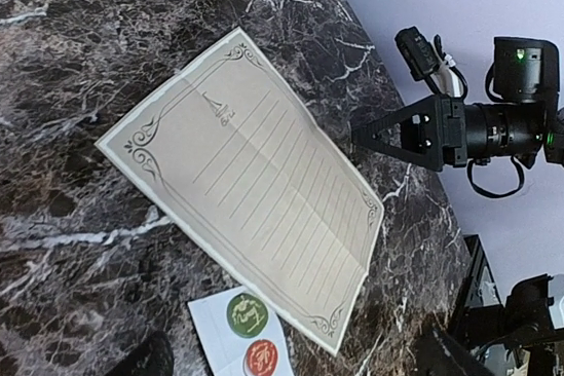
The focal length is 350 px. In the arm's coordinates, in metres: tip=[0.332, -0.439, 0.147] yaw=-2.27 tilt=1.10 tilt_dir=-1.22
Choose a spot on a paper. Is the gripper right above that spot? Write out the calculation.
Paper: pixel (225, 148)
Where the gripper would land: (137, 330)
Error right in the image ≈ 0.050 m
Error up in the image ≈ 0.138 m
Image right, in the arm's axes = (cos(yaw), sin(yaw)) = (cos(-2.27), sin(-2.27)) = (-0.644, -0.765)
Image up, in the arm's axes = (-sin(yaw), cos(yaw)) = (0.765, -0.644)
Move = error right * image right + error up * image up = 0.050 * (-0.644, -0.765) + 0.138 * (0.765, -0.644) = (0.073, -0.127) m
Goal = tip + move = (0.332, -0.439) + (0.073, -0.127) = (0.405, -0.566) m
Distance to move = sqrt(0.073^2 + (-0.127)^2) = 0.146 m
Lined up (within 0.02 m)? 0.146 >= 0.02, so no
